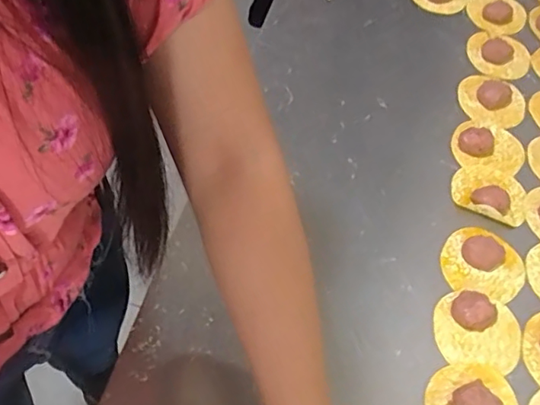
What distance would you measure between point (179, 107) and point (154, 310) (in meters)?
0.25

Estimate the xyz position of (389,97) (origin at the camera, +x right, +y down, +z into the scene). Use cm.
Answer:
(14.5, -12.8, 67.9)

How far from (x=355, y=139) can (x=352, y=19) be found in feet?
0.67

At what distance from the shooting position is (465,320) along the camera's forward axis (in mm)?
525

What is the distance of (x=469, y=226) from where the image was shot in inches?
23.26

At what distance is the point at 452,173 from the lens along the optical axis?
62.8 centimetres

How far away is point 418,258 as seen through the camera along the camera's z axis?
56.3cm

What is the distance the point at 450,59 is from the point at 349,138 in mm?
208

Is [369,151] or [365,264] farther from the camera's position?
[369,151]

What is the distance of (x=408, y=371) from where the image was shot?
501 mm

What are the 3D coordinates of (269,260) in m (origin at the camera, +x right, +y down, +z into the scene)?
(-0.001, 0.036, 0.342)

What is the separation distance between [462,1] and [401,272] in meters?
0.44

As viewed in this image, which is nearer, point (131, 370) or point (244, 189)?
point (244, 189)

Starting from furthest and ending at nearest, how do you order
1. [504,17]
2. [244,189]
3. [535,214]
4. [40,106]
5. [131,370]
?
[504,17]
[535,214]
[131,370]
[244,189]
[40,106]

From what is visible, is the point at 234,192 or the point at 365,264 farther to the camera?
the point at 365,264

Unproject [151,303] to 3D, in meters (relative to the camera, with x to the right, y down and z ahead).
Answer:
(-0.110, 0.094, 0.506)

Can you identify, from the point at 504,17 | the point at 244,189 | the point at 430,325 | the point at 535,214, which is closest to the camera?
the point at 244,189

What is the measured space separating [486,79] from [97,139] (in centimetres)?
58.0

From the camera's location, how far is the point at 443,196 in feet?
2.00

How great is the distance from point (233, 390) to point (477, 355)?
25.1 cm

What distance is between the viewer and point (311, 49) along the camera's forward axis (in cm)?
70.4

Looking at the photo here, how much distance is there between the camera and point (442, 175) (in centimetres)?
62.5

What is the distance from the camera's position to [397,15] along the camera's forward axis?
769mm
